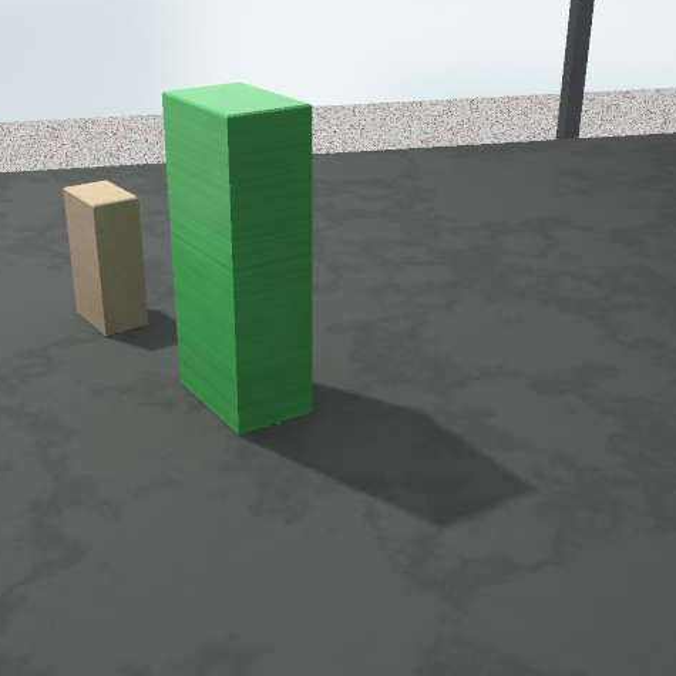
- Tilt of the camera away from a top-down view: 65°
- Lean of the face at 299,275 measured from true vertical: 0°
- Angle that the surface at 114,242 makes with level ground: 90°
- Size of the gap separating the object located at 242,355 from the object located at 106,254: 6.7 cm
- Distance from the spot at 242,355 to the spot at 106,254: 12.4 cm
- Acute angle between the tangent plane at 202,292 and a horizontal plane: 90°
